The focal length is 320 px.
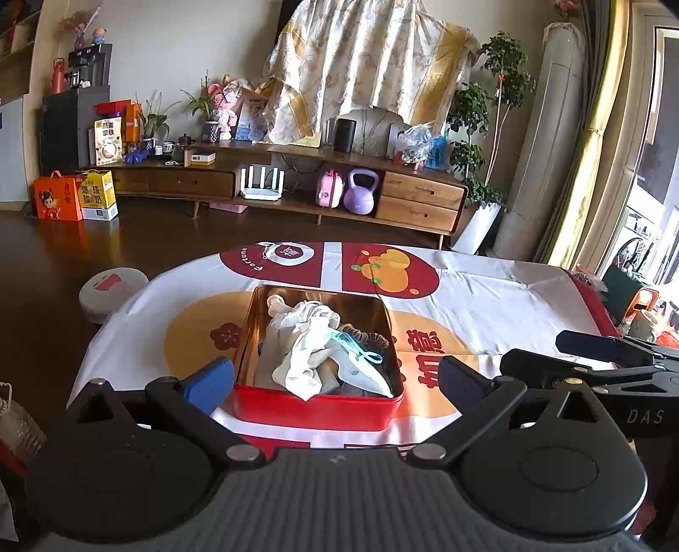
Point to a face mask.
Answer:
(360, 368)

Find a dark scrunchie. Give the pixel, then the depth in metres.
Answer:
(370, 337), 0.379 metres

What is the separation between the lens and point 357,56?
150.8 centimetres

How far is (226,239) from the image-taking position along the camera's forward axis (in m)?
1.680

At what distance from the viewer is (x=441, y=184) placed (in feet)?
5.658

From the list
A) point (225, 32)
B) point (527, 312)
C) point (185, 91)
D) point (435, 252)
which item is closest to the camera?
point (527, 312)

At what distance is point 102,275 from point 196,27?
1691 millimetres

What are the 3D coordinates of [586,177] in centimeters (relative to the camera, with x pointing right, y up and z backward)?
(148.7, 62.6, -137.7)

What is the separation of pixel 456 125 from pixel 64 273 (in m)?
2.327

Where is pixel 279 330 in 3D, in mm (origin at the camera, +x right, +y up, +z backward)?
(-65, -53, -356)

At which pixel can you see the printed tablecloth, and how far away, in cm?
[489, 288], 67.4 cm

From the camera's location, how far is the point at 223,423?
1.012 feet

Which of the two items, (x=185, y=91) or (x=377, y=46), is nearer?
(x=377, y=46)

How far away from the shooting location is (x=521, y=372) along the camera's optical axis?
5.60 inches

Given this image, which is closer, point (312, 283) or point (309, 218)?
point (312, 283)

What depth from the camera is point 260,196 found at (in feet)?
6.019

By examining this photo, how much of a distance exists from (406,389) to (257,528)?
382 mm

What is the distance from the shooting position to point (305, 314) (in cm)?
41.8

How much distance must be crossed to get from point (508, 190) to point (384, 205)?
0.913 metres

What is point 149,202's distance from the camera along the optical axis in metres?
1.915
